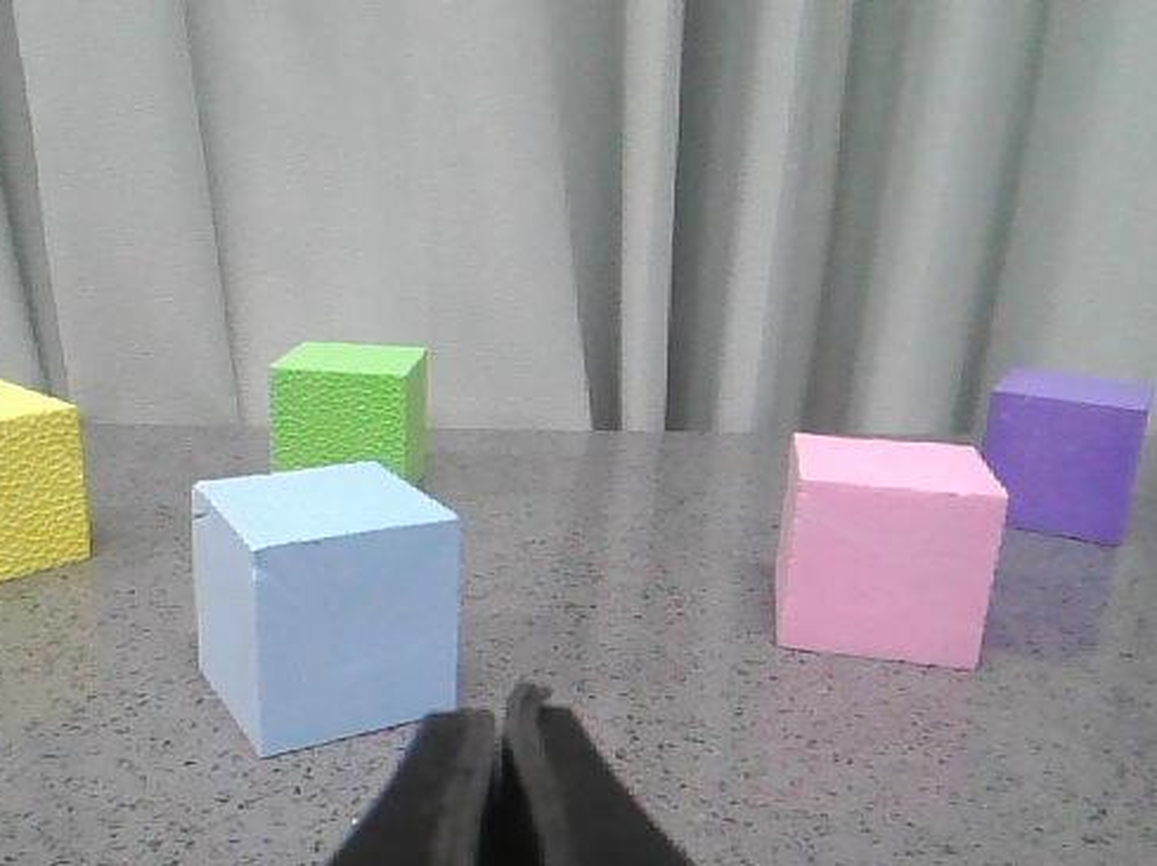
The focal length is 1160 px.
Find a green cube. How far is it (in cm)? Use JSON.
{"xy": [348, 401], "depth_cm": 49.9}
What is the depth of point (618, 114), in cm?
61.9
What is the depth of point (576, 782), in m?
0.103
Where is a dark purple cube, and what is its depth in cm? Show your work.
Pixel: (1065, 436)
Edges: (1047, 530), (1076, 375)
Size in pixels = √((1076 - 1047)² + (530 - 375)²) = 158 px
Actual size ≈ 7.3 cm
Distance from the camera = focal length · actual size / size in pixels = 1160 · 7.3 / 158 = 53.6 cm
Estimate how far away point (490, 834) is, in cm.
10.8
